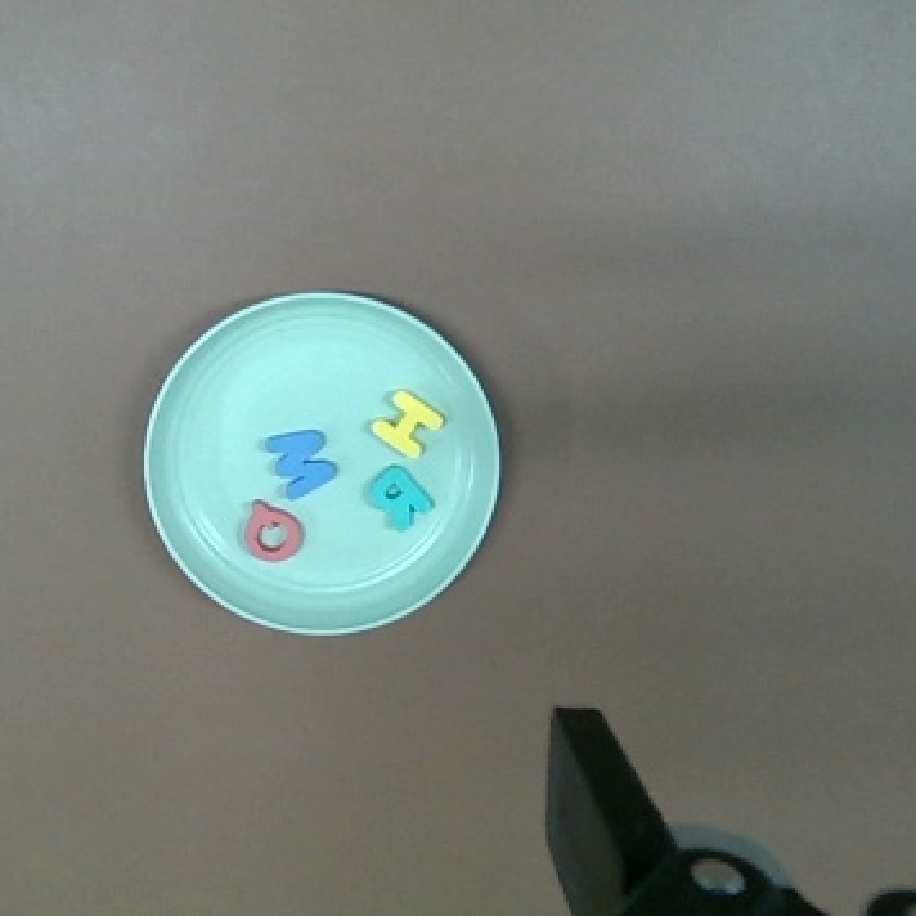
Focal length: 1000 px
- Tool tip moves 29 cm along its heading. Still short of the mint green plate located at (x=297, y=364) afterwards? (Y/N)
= Y.
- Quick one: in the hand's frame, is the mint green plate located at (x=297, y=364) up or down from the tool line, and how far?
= Up 3.6 cm.
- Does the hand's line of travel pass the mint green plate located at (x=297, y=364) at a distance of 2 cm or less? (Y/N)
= N.
